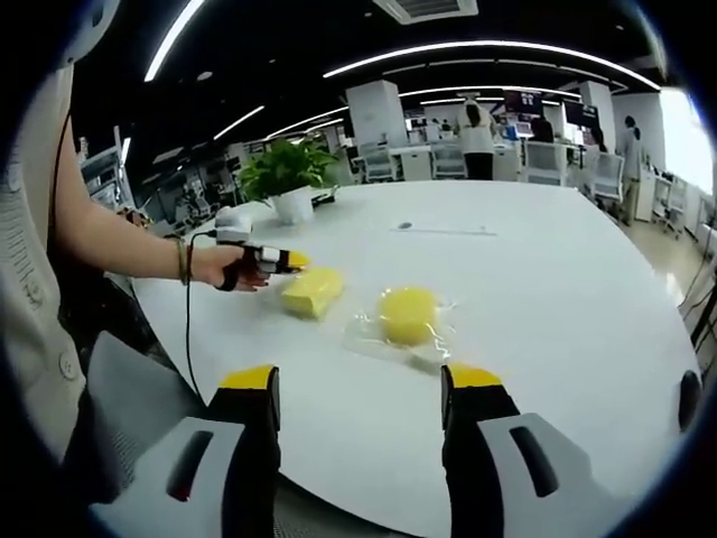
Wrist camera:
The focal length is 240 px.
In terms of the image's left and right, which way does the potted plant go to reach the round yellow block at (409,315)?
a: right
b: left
a: right
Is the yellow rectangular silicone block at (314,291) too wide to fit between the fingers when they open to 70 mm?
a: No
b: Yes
b: Yes
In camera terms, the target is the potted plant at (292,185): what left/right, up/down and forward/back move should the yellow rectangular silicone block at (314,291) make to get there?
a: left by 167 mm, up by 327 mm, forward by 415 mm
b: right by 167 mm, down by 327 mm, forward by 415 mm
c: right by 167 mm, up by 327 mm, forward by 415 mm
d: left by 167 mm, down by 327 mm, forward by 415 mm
a: left by 167 mm, up by 327 mm, forward by 415 mm
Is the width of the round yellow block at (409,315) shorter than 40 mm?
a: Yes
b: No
b: No
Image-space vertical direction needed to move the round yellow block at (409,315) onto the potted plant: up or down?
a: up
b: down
a: up
